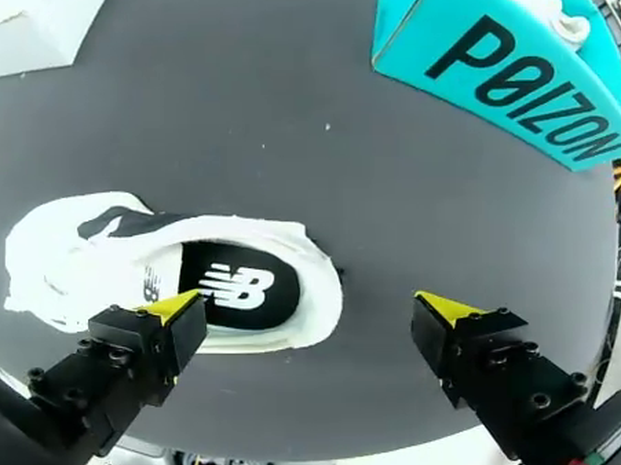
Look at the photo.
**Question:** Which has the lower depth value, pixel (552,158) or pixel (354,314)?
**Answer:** pixel (354,314)

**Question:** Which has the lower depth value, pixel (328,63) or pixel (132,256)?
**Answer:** pixel (132,256)

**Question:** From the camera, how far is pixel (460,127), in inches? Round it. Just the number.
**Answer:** 11

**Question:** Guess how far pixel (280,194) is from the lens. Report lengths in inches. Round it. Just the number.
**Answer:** 10

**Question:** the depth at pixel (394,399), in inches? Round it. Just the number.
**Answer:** 11

